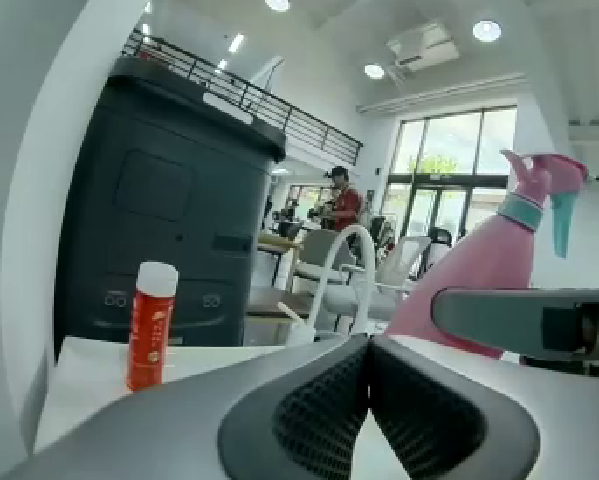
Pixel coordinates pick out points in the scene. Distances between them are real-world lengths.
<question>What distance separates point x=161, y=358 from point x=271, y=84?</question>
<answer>The distance is about 6.35 metres.</answer>
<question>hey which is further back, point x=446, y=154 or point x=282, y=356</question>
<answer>Point x=446, y=154.</answer>
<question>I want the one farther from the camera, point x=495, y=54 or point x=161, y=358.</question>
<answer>Point x=495, y=54, it's more distant.</answer>
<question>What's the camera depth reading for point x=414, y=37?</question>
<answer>I'd estimate 4.06 metres.</answer>
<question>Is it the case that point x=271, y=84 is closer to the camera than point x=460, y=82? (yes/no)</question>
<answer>No.</answer>
